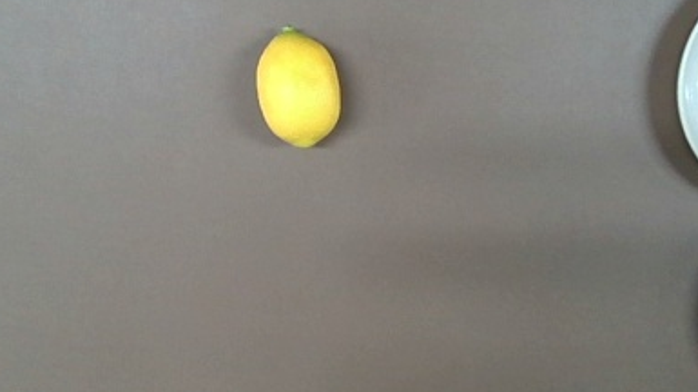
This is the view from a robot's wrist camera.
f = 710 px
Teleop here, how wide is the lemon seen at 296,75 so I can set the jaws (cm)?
roughly 6.0 centimetres
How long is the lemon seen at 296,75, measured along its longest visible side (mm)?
roughly 87 millimetres
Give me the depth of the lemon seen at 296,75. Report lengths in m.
roughly 0.522 metres
